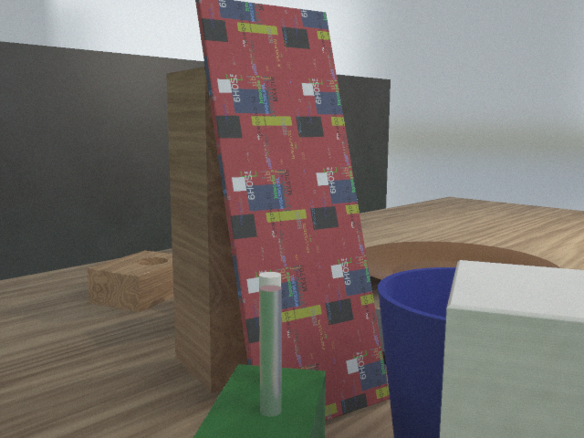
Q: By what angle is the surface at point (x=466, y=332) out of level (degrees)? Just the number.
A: 90
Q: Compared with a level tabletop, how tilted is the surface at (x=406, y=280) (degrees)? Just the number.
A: 82
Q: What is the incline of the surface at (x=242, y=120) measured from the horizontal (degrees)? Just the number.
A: 73
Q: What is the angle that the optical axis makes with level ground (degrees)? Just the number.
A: 10
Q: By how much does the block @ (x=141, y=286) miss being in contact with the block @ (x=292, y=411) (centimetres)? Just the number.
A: 24.4
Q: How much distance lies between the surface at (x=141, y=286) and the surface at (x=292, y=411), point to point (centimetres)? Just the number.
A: 29.3
